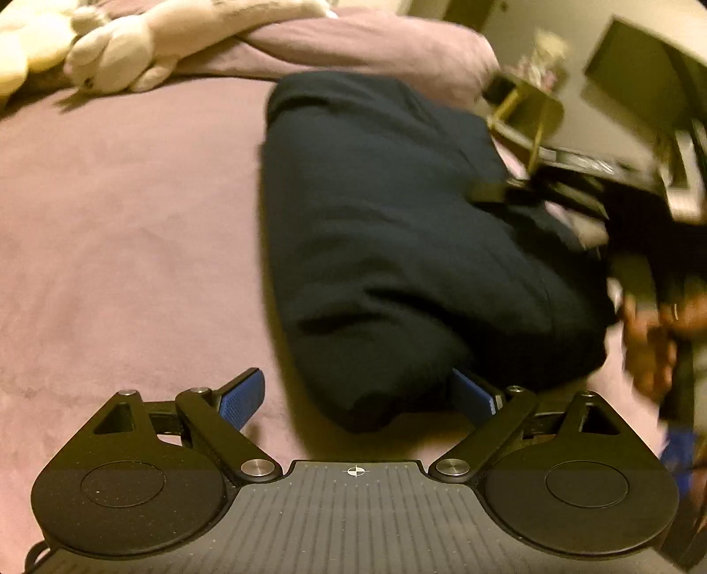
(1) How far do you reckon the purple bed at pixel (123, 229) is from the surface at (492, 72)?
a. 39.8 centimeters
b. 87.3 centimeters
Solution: b
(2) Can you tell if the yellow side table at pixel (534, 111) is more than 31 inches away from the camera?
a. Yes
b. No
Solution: a
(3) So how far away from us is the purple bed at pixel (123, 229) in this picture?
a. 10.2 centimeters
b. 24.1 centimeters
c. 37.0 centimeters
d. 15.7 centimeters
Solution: b
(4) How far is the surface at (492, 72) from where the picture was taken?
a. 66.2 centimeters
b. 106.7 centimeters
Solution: a
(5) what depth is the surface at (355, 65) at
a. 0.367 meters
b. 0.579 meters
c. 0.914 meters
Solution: b
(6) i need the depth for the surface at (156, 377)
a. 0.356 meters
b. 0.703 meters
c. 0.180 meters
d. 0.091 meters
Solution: c
